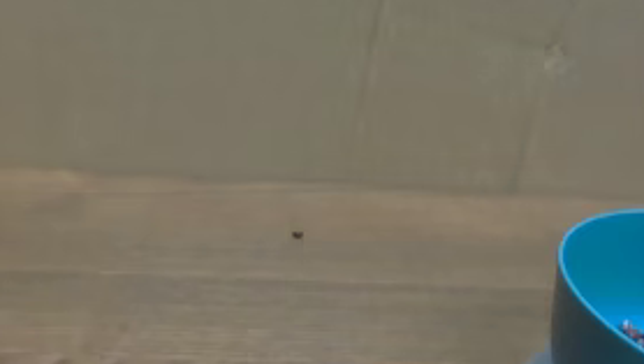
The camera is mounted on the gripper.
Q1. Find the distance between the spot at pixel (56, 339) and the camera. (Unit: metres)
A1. 0.393 meters

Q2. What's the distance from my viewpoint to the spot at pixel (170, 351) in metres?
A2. 0.402 meters

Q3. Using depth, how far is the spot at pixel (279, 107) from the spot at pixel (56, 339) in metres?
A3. 0.294 meters

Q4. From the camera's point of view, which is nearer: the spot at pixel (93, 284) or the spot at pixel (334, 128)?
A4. The spot at pixel (93, 284)

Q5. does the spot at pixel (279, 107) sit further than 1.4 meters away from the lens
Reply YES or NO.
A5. NO

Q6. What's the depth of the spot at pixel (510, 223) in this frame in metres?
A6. 0.627 meters

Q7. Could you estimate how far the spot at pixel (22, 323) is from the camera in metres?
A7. 0.400 meters

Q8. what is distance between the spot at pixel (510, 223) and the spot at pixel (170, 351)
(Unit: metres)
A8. 0.324 meters

